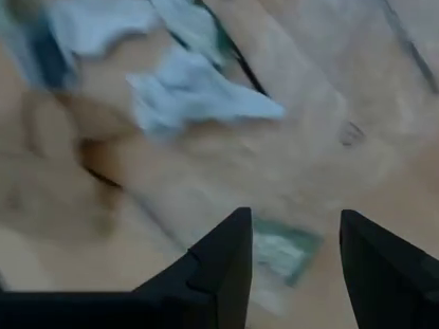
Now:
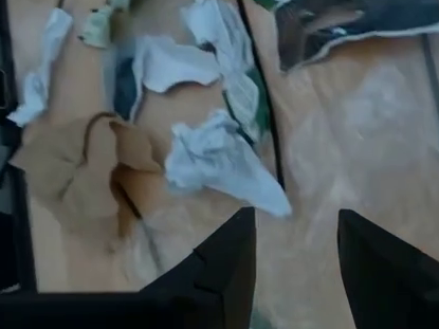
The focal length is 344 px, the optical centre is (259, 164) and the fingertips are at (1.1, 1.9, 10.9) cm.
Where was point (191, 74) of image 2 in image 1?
[126, 24]
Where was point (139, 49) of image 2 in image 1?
[53, 16]
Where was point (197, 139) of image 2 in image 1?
[159, 82]
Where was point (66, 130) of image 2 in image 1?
out of view
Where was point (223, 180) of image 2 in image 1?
[203, 109]
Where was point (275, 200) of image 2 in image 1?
[264, 108]
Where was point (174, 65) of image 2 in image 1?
[101, 21]
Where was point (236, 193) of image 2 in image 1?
[225, 114]
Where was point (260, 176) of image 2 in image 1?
[240, 93]
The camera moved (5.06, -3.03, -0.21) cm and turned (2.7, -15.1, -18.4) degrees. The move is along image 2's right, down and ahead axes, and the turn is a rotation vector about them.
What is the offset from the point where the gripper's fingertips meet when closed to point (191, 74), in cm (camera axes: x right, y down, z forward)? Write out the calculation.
Match in image 1: (126, 24)
Lens distortion: small
With the camera's turn undone = (126, 24) rotated by (-2.7, 15.1, 18.4) degrees = (267, 30)
Parallax in x = 267 - 191 = 76 px
Pixels from centre = 267 - 259 = 8 px
Depth = (focal length * move right - pixels from centre * move ahead) / parallax = (344 * 5.06 - 8 * (-0.21)) / 76 = (1740.64 - (-1.68)) / 76 = 1742.32 / 76 = 22.9 cm
Right of the camera = (x - centre x) * depth / focal length = (191 - 259) * 22.9 / 344 = -4.5 cm
Down from the camera = (y - centre y) * depth / focal length = (74 - 164) * 22.9 / 344 = -6.0 cm
From the fingertips = (right, down, depth) - fingertips = (-4.5, -6.0, 22.9) - (1.1, 1.9, 10.9) = (-5.6, -7.9, 12.0) cm
If I closed now, would that point be between the fingertips? no
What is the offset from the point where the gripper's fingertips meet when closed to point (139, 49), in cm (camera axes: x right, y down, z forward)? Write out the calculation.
Match in image 1: (53, 16)
Lens distortion: small
With the camera's turn undone = (53, 16) rotated by (-2.7, 15.1, 18.4) degrees = (209, 10)
Parallax in x = 209 - 139 = 70 px
Pixels from centre = 209 - 259 = -50 px
Depth = (focal length * move right - pixels from centre * move ahead) / parallax = (344 * 5.06 - (-50) * (-0.21)) / 70 = (1740.64 - 10.5) / 70 = 1730.14 / 70 = 24.7 cm
Right of the camera ≈ -8.7 cm
Down from the camera ≈ -8.4 cm
From the fingertips = (right, down, depth) - fingertips = (-8.7, -8.4, 24.7) - (1.1, 1.9, 10.9) = (-9.8, -10.3, 13.8) cm
If I closed now, would that point be between the fingertips? no
